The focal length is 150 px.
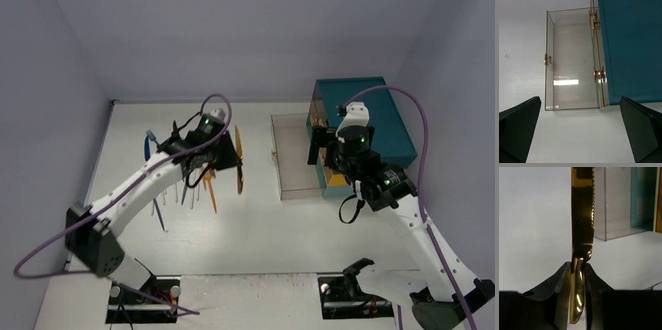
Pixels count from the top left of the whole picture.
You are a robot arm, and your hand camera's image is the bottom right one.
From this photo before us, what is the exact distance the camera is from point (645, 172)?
0.416 m

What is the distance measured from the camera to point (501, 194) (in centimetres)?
26.6

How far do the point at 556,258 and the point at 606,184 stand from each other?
0.715 feet

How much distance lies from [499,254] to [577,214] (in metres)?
0.232

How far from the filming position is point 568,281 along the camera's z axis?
0.387 ft

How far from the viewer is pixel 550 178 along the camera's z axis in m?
0.300

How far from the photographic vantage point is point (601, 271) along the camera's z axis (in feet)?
1.413

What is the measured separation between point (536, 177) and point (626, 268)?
1.196ft

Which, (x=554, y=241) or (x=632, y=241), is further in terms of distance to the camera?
(x=632, y=241)

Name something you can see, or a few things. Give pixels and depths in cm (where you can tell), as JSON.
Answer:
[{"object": "clear container", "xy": [615, 196]}, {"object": "orange knife", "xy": [582, 204], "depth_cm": 11.5}]

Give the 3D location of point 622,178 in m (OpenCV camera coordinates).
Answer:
(0.109, -0.184, 0.385)

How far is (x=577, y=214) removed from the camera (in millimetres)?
118

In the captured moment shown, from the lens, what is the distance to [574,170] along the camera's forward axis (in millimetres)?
106

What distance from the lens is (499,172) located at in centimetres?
25.7

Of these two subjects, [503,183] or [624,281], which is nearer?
[503,183]

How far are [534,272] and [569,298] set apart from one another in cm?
22.3

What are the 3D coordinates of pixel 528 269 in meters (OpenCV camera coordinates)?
(-0.112, 0.045, 0.323)
